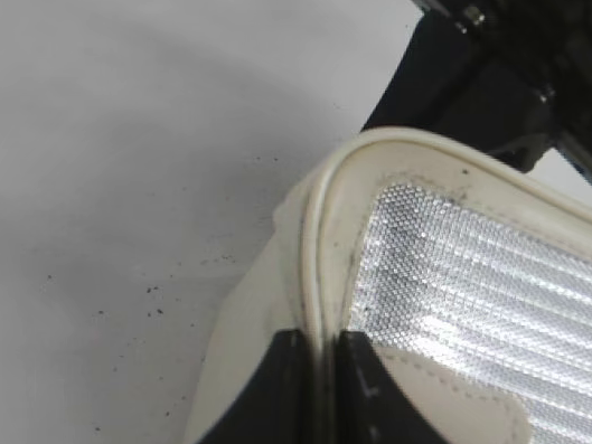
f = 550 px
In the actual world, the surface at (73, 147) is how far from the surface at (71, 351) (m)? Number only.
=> 0.096
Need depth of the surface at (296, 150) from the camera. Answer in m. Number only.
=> 0.295
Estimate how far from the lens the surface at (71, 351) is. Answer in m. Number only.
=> 0.236
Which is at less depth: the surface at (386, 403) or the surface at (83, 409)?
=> surface at (386, 403)
